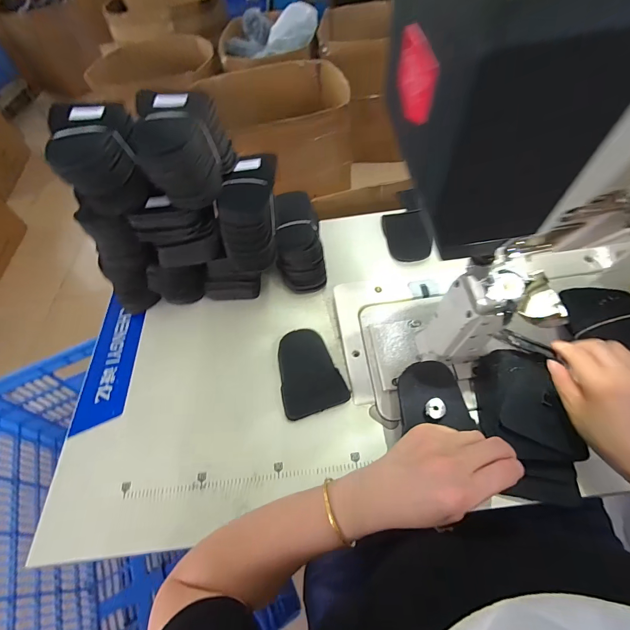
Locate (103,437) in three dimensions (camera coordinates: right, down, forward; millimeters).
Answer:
(-294, 169, 470)

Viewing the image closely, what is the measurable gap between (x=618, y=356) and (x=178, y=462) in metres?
0.52

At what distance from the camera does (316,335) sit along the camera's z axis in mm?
534

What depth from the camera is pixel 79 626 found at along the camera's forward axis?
29.21 inches

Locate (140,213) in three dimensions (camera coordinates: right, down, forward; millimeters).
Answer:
(-243, -141, 472)

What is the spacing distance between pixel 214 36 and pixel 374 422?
8.281ft

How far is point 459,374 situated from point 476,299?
0.16 meters

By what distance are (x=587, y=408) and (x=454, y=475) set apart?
7.16 inches

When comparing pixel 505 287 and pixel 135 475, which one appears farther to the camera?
pixel 135 475

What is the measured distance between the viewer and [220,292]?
0.60m

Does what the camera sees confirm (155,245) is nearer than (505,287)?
No

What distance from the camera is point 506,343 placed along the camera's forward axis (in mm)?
477

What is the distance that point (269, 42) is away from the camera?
185.8 cm

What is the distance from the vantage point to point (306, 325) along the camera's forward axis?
1.811 ft

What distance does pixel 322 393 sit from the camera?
48.4 centimetres

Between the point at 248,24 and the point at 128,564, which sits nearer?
the point at 128,564

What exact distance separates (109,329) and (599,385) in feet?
2.23

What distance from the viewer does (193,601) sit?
0.942 feet

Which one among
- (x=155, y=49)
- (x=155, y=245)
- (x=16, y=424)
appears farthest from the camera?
(x=155, y=49)

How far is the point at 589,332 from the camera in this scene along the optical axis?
1.440 ft

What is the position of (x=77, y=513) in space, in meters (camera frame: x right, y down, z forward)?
(-0.292, 0.244, 0.417)

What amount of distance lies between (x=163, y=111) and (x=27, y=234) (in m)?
2.20

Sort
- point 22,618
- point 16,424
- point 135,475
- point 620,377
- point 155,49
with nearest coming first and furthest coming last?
point 620,377 → point 135,475 → point 22,618 → point 16,424 → point 155,49
